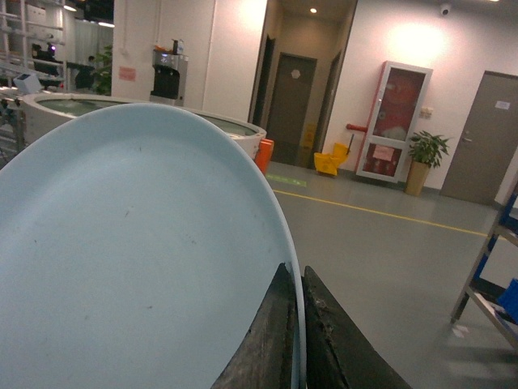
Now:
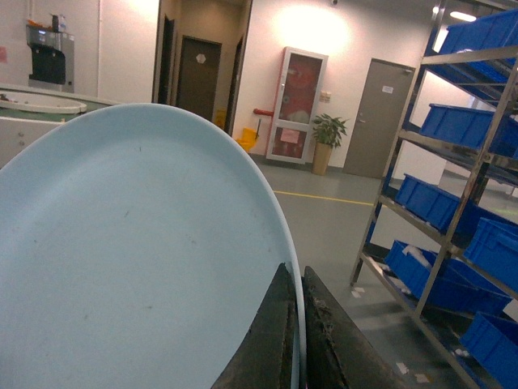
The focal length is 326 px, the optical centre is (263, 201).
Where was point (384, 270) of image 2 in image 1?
[498, 311]
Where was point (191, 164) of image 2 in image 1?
moved
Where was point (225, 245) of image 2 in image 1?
moved
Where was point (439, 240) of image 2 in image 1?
out of view
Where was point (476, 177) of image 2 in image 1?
out of view
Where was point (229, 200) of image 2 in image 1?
moved
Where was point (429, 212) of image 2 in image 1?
out of view
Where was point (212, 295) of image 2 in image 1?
moved
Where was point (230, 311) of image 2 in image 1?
moved
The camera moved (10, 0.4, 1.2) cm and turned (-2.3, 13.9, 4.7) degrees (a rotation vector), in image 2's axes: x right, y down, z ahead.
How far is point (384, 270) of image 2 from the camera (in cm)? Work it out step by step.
In image 1: (498, 311)
Lens distortion: small
Without the rotation = (498, 311) rotated by (2.3, -13.9, -4.7) degrees = (399, 270)
Shift in x = 399 - 384 = 15 px
Pixels from centre = 399 - 263 = 136 px
Depth = (focal length × move right - pixels from centre × move ahead) / shift = (326 × 10 - 136 × 1.2) / 15 = (3260 - 163.2) / 15 = 3096.8 / 15 = 206.5 cm
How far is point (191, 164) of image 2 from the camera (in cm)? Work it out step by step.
In image 1: it moved, so can't triangulate
Depth by eye ≈ 13.3 cm
